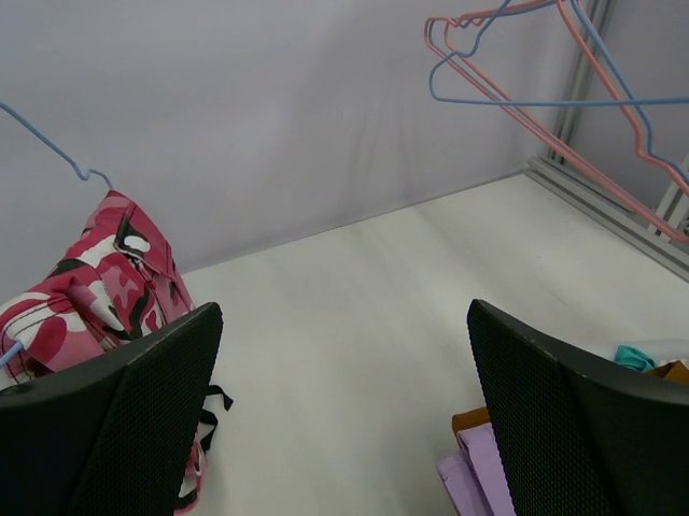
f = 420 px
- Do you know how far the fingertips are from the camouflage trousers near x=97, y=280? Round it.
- 24cm.
